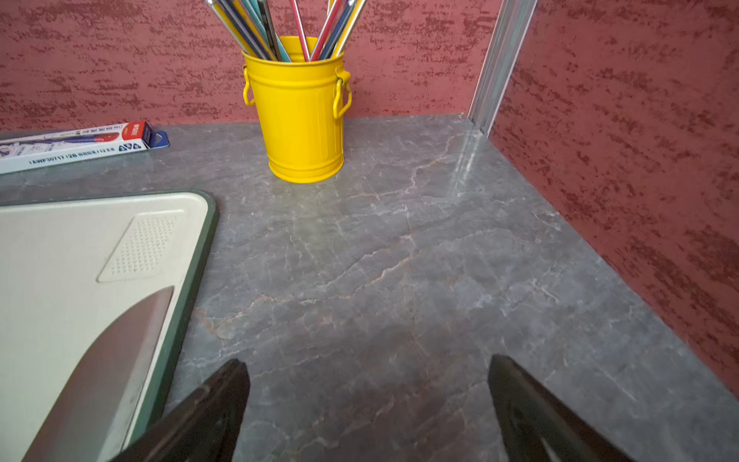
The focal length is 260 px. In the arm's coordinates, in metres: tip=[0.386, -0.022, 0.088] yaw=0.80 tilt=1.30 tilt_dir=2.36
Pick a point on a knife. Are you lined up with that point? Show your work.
Knife: pixel (86, 426)
Spot straight below the gripper: (364, 432)
Gap right in the image ≈ -0.149 m
Gap up in the image ≈ -0.001 m
Image right, in the arm's axes = (cos(yaw), sin(yaw)) = (cos(0.80), sin(0.80)) = (0.697, 0.717)
Image up, in the arm's axes = (-sin(yaw), cos(yaw)) = (-0.717, 0.697)
Move = gap right × image right + gap up × image up = -0.149 × (0.697, 0.717) + (-0.001) × (-0.717, 0.697) = (-0.103, -0.108) m
Goal = tip + move = (0.386, -0.022) + (-0.103, -0.108) = (0.283, -0.130) m
Distance to move = √((-0.103)² + (-0.108)²) = 0.149 m
Lined up (within 0.02 m)? 0.149 ≥ 0.02, so no
